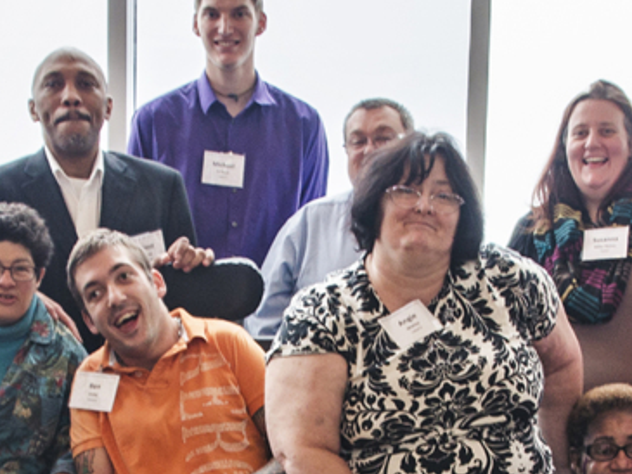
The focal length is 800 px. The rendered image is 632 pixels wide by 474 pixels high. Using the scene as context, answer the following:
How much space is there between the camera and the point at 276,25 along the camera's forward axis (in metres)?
3.95

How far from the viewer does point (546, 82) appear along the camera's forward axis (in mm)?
3989

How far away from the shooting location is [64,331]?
2.21 metres

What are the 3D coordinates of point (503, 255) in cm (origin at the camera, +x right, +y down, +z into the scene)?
(46, 4, 197)

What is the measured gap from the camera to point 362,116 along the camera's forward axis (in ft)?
9.77

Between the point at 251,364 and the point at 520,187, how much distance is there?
232 centimetres

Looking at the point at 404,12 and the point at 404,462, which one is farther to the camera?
the point at 404,12

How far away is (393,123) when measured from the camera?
2.96 metres

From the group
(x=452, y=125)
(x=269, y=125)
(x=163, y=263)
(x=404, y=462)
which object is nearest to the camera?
(x=404, y=462)

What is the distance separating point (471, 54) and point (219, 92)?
4.33 feet

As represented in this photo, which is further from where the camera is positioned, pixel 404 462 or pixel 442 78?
pixel 442 78

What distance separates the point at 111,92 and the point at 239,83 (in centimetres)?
94

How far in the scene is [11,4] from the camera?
3.91 m

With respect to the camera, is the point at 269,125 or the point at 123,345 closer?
the point at 123,345

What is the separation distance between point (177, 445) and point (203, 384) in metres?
0.17

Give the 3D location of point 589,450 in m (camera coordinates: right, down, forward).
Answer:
(0.74, 0.58, 2.14)

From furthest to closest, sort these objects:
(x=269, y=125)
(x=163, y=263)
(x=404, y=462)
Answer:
(x=269, y=125)
(x=163, y=263)
(x=404, y=462)

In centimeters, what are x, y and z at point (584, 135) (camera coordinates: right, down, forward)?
(84, -32, 249)

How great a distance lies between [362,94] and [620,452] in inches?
93.4

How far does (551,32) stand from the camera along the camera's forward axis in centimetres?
398

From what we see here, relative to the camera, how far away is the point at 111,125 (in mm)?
4025

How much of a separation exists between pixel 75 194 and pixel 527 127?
2.33 m

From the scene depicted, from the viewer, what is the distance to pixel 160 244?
256 cm
